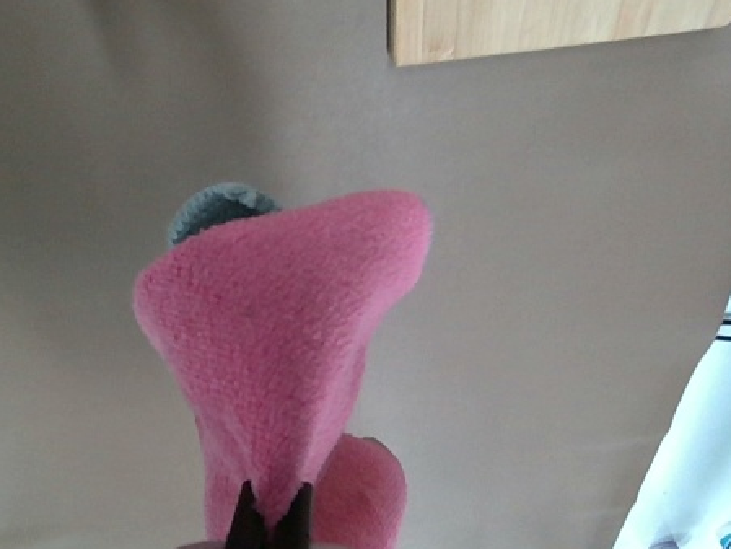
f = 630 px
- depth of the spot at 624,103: 20 in
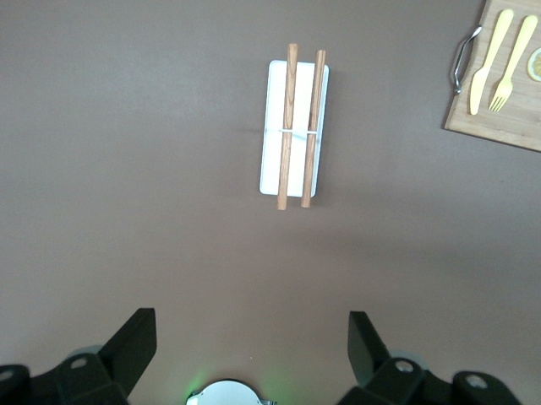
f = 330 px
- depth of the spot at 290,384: 29 in
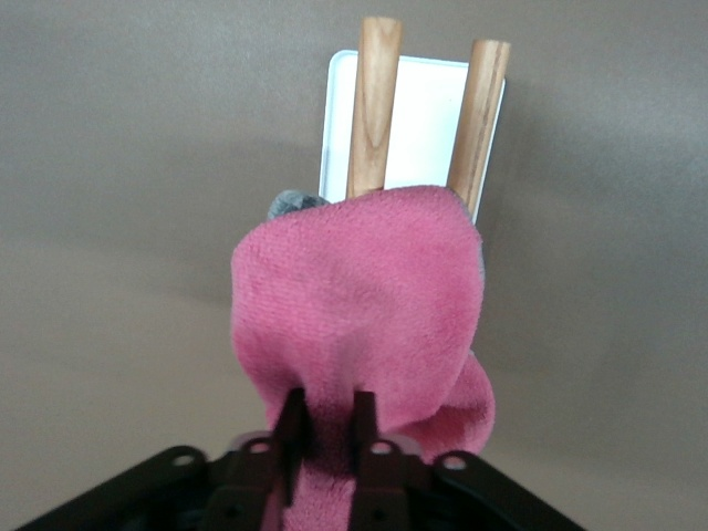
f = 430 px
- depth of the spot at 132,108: 11 in
